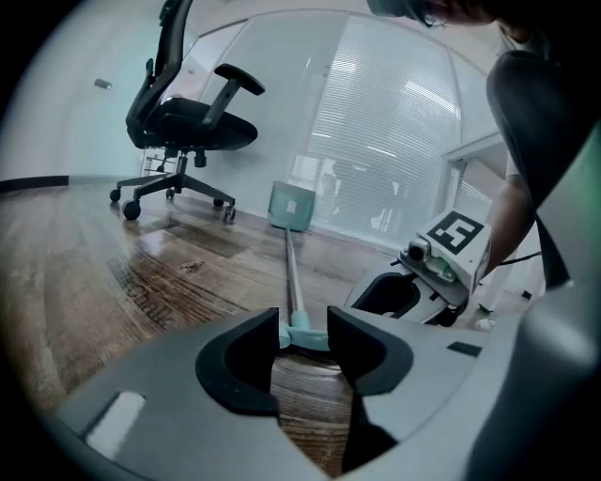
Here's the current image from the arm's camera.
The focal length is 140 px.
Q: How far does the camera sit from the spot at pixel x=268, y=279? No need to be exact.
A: 24 centimetres
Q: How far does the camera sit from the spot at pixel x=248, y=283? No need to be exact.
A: 22 centimetres
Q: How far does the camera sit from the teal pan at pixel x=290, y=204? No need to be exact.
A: 76 centimetres
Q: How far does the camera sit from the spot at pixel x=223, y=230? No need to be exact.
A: 43 centimetres
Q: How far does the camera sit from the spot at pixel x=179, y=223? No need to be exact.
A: 38 centimetres
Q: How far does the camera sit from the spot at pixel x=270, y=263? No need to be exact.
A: 31 centimetres
